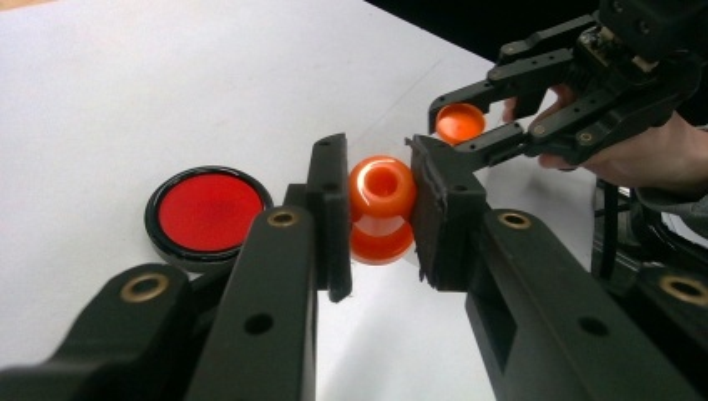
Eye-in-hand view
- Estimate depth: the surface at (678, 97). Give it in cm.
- Estimated at 18.4 centimetres.
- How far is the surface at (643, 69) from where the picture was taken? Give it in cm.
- That's 18.6 centimetres.
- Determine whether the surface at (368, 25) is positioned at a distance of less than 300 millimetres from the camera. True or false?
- False.
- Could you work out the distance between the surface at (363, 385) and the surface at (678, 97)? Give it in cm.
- The distance is about 21.6 centimetres.
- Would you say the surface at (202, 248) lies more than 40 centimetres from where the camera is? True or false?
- False.
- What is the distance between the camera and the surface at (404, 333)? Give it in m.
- It's roughly 0.198 metres from the lens.
